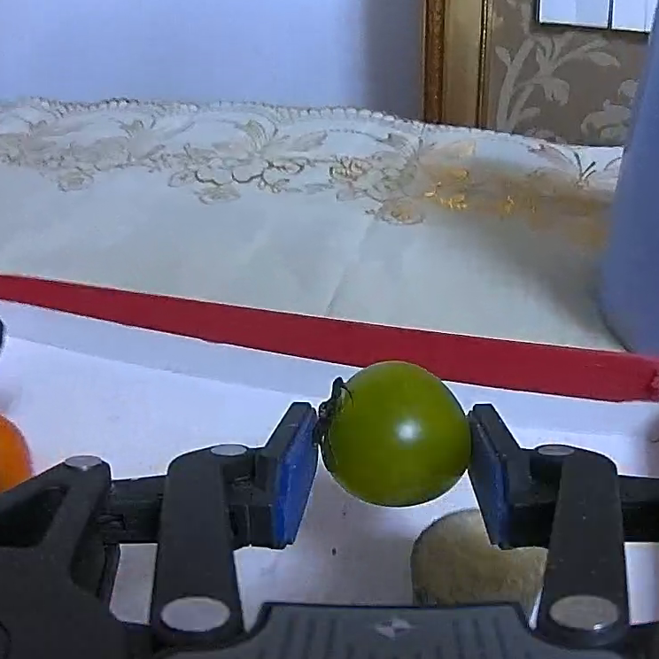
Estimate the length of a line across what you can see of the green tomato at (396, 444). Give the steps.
True size ≈ 3.0 cm
Edge pixels: (396, 361), (396, 507)
Apparent size = 507 − 361 = 146 px
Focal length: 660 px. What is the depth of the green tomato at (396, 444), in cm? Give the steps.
Depth = focal length × true size / apparent size = 660 × 3.0 / 146 = 13.6 cm
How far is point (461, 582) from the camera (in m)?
0.149
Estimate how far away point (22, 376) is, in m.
0.260
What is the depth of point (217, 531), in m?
0.072
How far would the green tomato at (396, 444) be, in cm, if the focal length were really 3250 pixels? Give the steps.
Depth = focal length × true size / apparent size = 3250 × 3.0 / 146 = 66.8 cm
